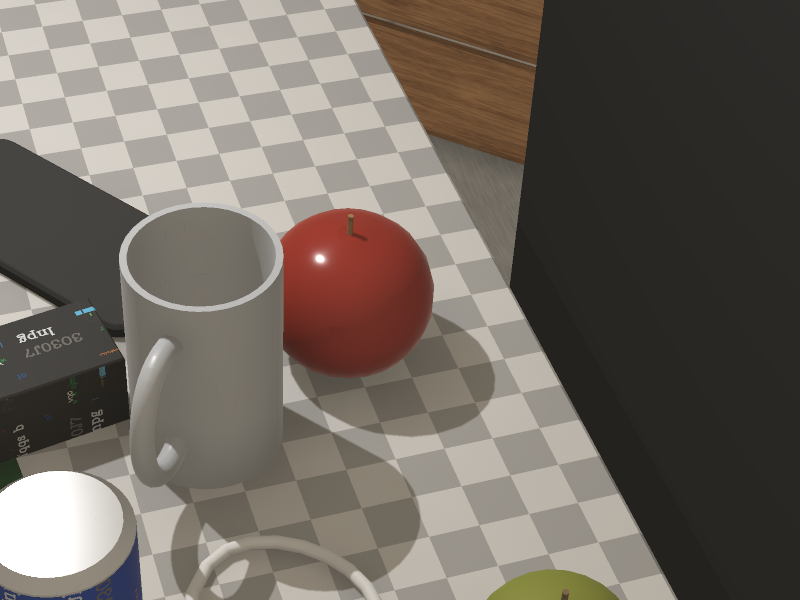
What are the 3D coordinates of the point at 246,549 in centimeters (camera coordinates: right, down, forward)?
(-6.4, 10.4, 75.2)

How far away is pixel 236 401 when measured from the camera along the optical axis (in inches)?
29.40

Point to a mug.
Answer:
[203,345]

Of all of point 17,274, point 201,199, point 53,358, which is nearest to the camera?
point 53,358

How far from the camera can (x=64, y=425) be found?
2.582ft

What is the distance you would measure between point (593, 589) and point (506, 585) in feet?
0.108

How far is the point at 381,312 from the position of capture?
2.578 feet

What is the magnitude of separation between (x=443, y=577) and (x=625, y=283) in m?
0.498

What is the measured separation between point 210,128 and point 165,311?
0.884 ft

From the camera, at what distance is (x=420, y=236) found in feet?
2.971

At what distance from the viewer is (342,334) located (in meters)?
0.786

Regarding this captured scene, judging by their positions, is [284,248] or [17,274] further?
[17,274]

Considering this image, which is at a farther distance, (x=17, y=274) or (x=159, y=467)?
(x=17, y=274)

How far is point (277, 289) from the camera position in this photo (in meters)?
0.729

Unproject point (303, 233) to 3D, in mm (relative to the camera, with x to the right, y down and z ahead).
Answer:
(-43, -29, 801)

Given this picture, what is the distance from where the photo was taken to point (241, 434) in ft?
2.499

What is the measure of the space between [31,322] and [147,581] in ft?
0.428

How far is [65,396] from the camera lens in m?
0.776
